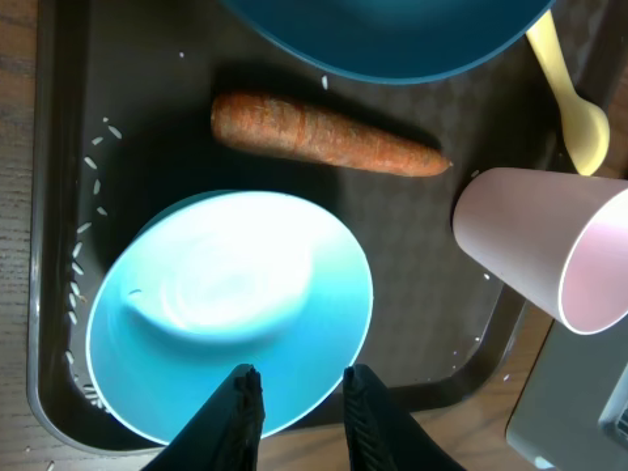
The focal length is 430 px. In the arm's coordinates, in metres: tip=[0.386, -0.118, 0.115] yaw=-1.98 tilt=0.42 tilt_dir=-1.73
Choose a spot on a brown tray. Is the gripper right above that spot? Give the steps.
Brown tray: pixel (139, 56)
Where the gripper would land: (195, 230)
Error right in the image ≈ -0.016 m
Error up in the image ≈ 0.073 m
Image right, in the arm's axes = (cos(yaw), sin(yaw)) = (cos(-1.98), sin(-1.98)) = (-0.398, -0.917)
Image up, in the arm's axes = (-sin(yaw), cos(yaw)) = (0.917, -0.398)
Move = error right · image right + error up · image up = -0.016 · (-0.398, -0.917) + 0.073 · (0.917, -0.398) = (0.073, -0.014) m
Target = tip + move = (0.386, -0.118) + (0.073, -0.014) = (0.459, -0.132) m
Length of the move = √(0.073² + (-0.014)²) = 0.074 m
Lined up (within 0.02 m)? 0.074 ≥ 0.02, so no
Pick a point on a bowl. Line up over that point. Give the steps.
Bowl: pixel (237, 287)
Where the gripper would land: (195, 230)
Error right in the image ≈ 0.020 m
Error up in the image ≈ -0.035 m
Image right, in the arm's axes = (cos(yaw), sin(yaw)) = (cos(-1.98), sin(-1.98)) = (-0.398, -0.917)
Image up, in the arm's axes = (-sin(yaw), cos(yaw)) = (0.917, -0.398)
Move = error right · image right + error up · image up = 0.020 · (-0.398, -0.917) + (-0.035) · (0.917, -0.398) = (-0.040, -0.004) m
Target = tip + move = (0.386, -0.118) + (-0.040, -0.004) = (0.346, -0.122) m
Length of the move = √((-0.040)² + (-0.004)²) = 0.040 m
Lined up already (within 0.02 m)? 0.040 ≥ 0.02, so no
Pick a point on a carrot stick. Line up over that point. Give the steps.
Carrot stick: pixel (266, 124)
Where the gripper would land: (195, 230)
Error right in the image ≈ 0.027 m
Error up in the image ≈ 0.046 m
Image right, in the arm's axes = (cos(yaw), sin(yaw)) = (cos(-1.98), sin(-1.98)) = (-0.398, -0.917)
Image up, in the arm's axes = (-sin(yaw), cos(yaw)) = (0.917, -0.398)
Move = error right · image right + error up · image up = 0.027 · (-0.398, -0.917) + 0.046 · (0.917, -0.398) = (0.031, -0.043) m
Target = tip + move = (0.386, -0.118) + (0.031, -0.043) = (0.417, -0.161) m
Length of the move = √(0.031² + (-0.043)²) = 0.053 m
Lined up already (within 0.02 m)? 0.053 ≥ 0.02, so no
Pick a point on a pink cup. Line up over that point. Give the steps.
Pink cup: pixel (569, 233)
Where the gripper would land: (195, 230)
Error right in the image ≈ 0.145 m
Error up in the image ≈ 0.004 m
Image right, in the arm's axes = (cos(yaw), sin(yaw)) = (cos(-1.98), sin(-1.98)) = (-0.398, -0.917)
Image up, in the arm's axes = (-sin(yaw), cos(yaw)) = (0.917, -0.398)
Move = error right · image right + error up · image up = 0.145 · (-0.398, -0.917) + 0.004 · (0.917, -0.398) = (-0.054, -0.135) m
Target = tip + move = (0.386, -0.118) + (-0.054, -0.135) = (0.332, -0.253) m
Length of the move = √((-0.054)² + (-0.135)²) = 0.145 m
Lined up already (within 0.02 m)? 0.145 ≥ 0.02, so no
